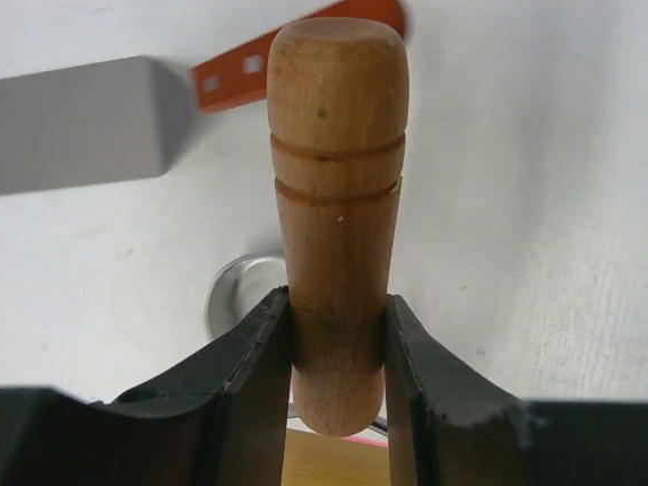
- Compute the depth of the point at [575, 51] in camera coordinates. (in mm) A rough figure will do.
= 241
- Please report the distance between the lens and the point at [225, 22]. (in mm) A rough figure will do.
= 281
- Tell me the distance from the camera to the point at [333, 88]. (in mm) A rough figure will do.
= 88
